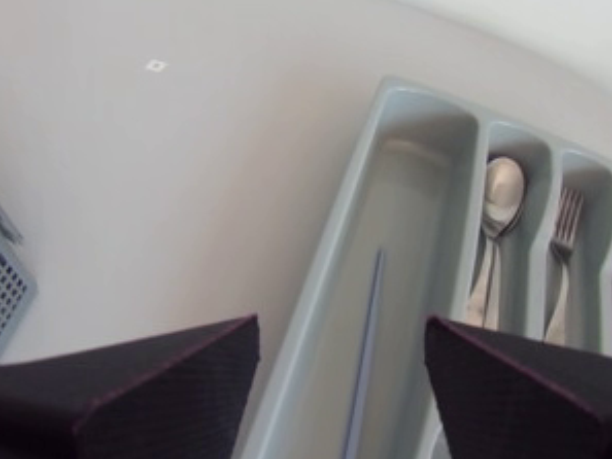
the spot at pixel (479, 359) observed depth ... 9 cm
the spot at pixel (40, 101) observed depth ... 38 cm
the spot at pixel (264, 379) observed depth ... 27 cm
